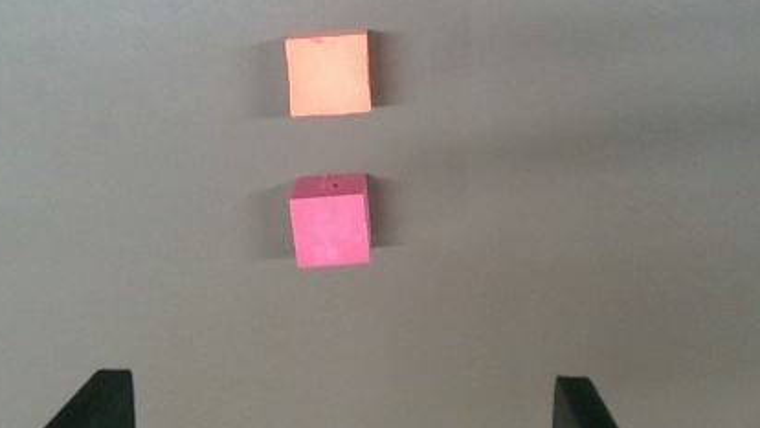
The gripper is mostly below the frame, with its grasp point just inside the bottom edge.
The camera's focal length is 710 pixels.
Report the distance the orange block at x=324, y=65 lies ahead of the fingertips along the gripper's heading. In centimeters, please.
38.9
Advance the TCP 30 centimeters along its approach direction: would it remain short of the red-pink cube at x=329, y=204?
yes
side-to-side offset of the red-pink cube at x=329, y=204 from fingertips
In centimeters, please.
3.8 to the left
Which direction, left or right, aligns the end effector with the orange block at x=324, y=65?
left
